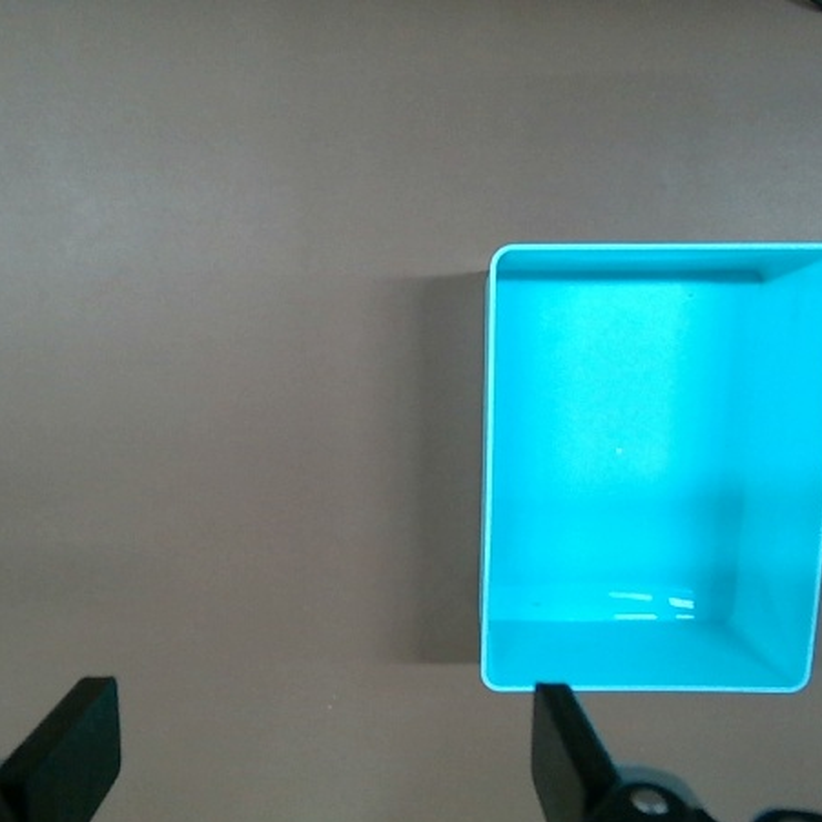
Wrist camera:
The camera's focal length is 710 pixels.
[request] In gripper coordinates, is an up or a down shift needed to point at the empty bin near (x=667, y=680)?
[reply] It's down in the gripper's frame.
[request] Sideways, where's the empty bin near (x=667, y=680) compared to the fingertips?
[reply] About 22.6 centimetres to the right.
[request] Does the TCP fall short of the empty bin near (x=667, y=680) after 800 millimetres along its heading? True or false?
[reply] false
